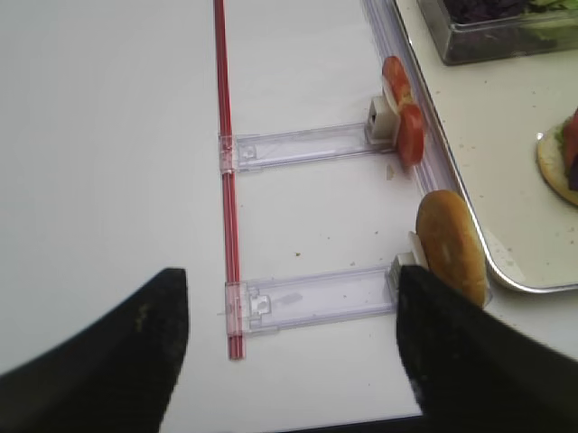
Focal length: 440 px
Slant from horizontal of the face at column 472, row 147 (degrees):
2
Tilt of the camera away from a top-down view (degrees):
27
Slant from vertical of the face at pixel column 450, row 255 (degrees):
10
